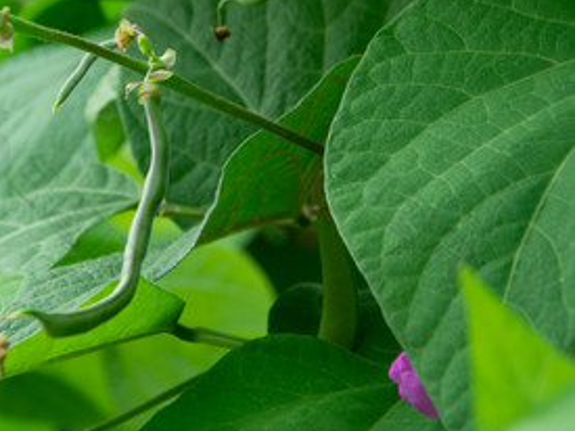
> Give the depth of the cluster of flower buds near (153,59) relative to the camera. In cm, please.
around 34.3 cm
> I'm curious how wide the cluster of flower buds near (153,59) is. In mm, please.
around 11 mm
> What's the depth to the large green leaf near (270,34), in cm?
around 41.4 cm
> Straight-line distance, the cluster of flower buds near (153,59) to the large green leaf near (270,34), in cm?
around 7.4 cm
